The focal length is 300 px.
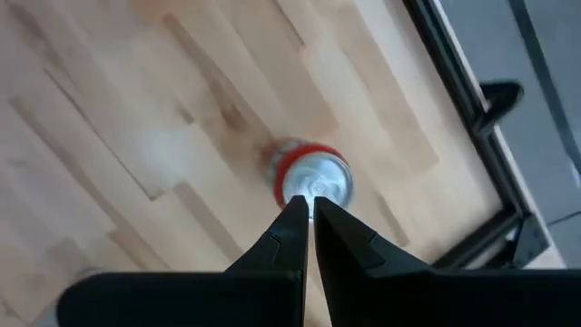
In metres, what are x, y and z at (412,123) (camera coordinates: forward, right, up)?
(0.360, 0.152, 0.046)

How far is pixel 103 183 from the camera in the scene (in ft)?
0.99

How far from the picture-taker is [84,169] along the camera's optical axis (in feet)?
0.98

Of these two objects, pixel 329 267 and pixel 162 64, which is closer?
pixel 329 267

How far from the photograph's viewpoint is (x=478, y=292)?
0.04 m

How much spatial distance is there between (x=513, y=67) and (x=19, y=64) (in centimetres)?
160.9

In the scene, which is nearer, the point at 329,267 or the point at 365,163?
the point at 329,267

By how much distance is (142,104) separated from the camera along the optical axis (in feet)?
0.98

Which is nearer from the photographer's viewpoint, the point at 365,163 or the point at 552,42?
the point at 365,163

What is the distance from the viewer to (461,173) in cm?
38.1

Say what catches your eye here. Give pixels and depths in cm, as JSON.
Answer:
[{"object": "red can", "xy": [309, 175], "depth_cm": 21.7}]

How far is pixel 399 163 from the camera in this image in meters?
0.36

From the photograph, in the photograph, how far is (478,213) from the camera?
394 millimetres

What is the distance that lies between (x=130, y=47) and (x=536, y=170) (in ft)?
5.83

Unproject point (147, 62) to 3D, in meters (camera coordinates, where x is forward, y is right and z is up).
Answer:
(0.296, -0.142, 0.100)

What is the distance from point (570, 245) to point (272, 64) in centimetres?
197.1

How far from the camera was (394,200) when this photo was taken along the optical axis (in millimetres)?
369

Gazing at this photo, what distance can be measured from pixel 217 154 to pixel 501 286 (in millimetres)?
305
